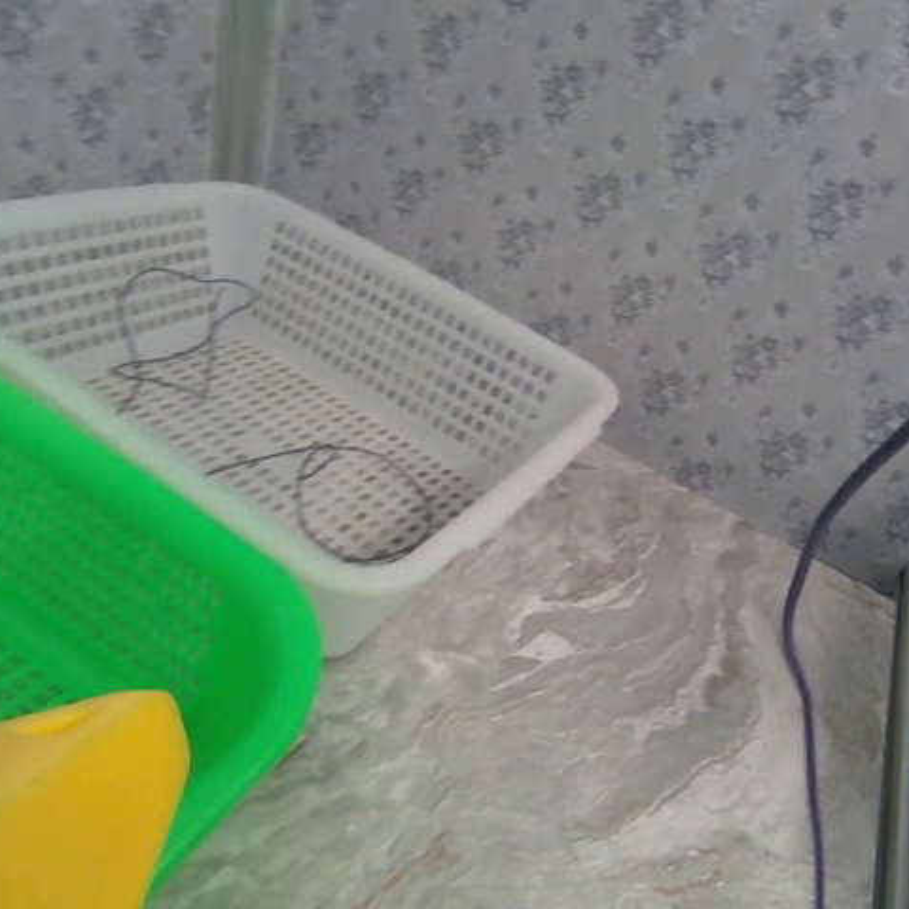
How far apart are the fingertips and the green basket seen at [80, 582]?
roughly 30.3 centimetres

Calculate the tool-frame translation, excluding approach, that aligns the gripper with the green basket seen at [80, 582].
left 20.3 centimetres, then down 11.5 centimetres

